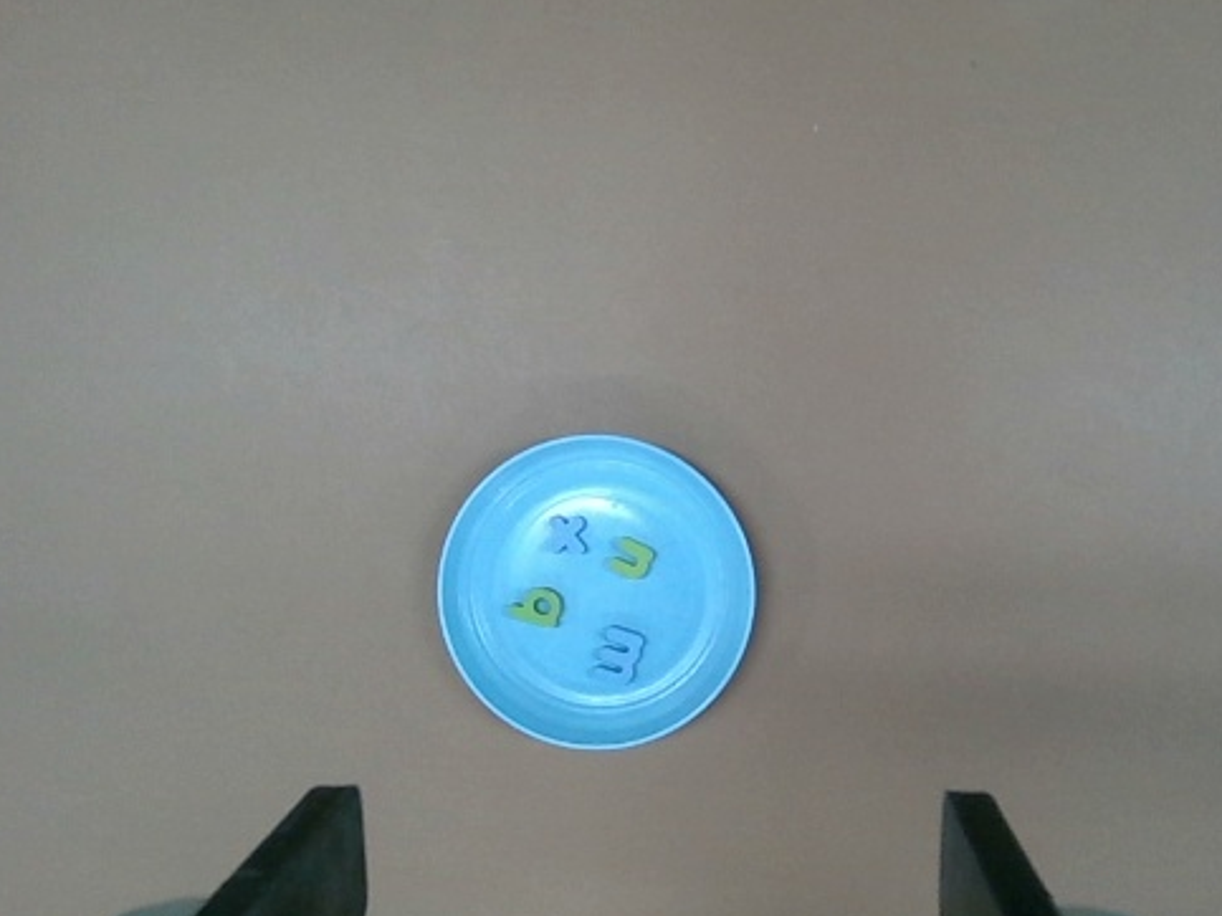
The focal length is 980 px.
In the real world, how wide is the blue plate?
Answer: 19.9 cm.
